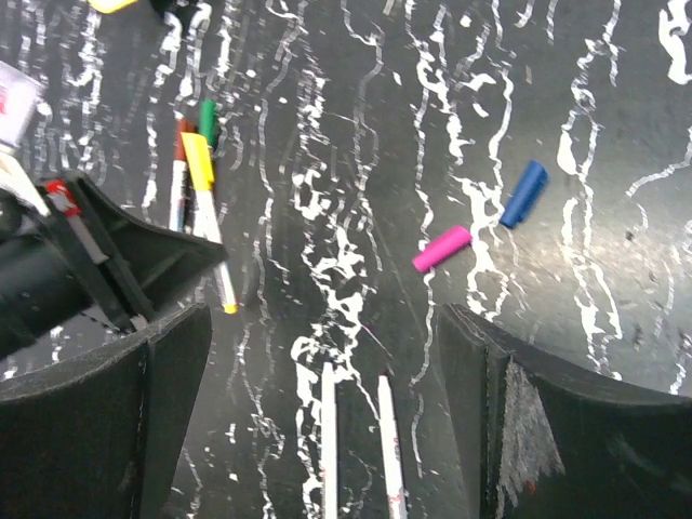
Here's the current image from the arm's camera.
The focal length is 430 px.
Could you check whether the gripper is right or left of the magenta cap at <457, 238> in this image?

Left

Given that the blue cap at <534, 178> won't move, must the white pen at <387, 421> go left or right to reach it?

Right

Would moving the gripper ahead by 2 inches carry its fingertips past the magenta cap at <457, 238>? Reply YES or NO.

NO

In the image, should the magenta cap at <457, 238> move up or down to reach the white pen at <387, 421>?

Down

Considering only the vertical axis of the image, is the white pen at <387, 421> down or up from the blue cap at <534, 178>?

Down

